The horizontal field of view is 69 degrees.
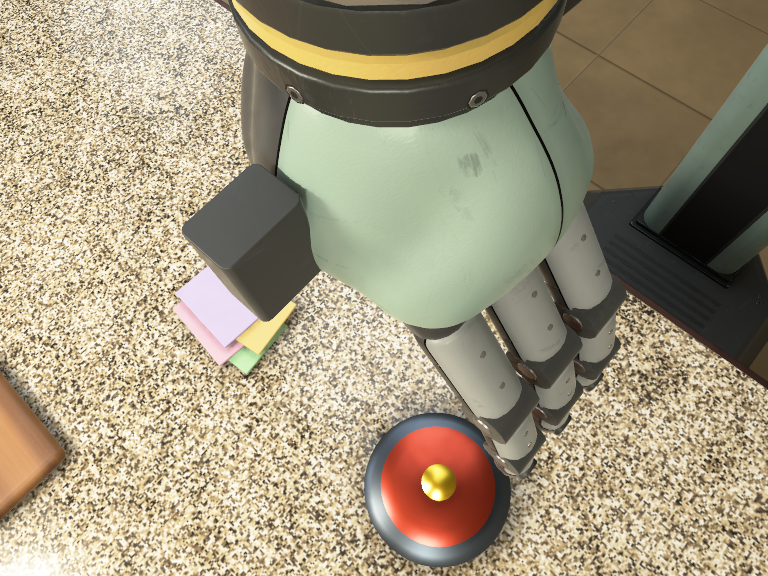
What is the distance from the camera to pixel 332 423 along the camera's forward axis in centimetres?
50.9

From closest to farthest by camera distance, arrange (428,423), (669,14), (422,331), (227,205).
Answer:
(227,205) < (422,331) < (428,423) < (669,14)

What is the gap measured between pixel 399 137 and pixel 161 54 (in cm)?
70.6

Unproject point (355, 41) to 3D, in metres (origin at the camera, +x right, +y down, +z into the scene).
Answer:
(-0.004, -0.034, 0.077)

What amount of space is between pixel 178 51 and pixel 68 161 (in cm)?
19.0

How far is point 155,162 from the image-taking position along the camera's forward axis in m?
0.632

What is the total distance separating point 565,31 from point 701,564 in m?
1.844

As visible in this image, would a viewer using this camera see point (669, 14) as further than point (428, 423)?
Yes

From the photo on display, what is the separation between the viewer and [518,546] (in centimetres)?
46.2

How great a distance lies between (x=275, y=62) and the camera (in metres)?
0.090

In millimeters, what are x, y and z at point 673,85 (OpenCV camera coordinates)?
(918, -642, 1787)

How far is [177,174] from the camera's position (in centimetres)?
62.4

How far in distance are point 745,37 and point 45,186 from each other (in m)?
2.104

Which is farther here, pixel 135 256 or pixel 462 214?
pixel 135 256

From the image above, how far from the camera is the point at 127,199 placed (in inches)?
24.18

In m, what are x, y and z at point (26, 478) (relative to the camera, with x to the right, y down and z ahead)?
(-0.309, 0.165, 0.487)

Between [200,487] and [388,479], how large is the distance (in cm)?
17.2

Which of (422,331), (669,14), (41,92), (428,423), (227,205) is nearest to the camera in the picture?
(227,205)

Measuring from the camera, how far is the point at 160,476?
0.498m

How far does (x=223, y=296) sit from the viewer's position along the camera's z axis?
0.547 meters

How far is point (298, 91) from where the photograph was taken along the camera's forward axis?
9.2 cm

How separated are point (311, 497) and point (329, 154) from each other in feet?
1.426

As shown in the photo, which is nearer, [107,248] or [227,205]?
[227,205]
